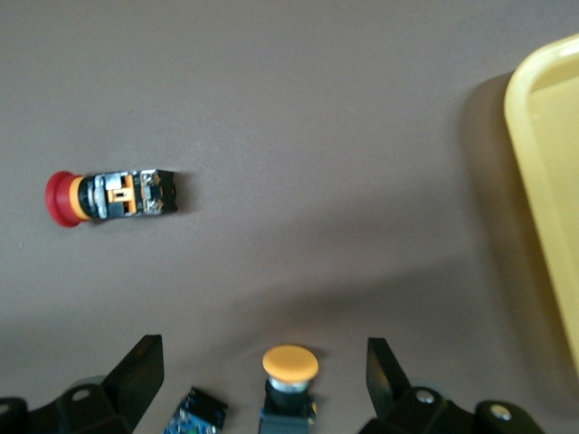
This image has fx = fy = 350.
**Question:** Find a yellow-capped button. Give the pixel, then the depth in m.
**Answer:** (289,365), 0.243 m

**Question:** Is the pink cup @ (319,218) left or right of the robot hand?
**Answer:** I don't see any pink cup in this image.

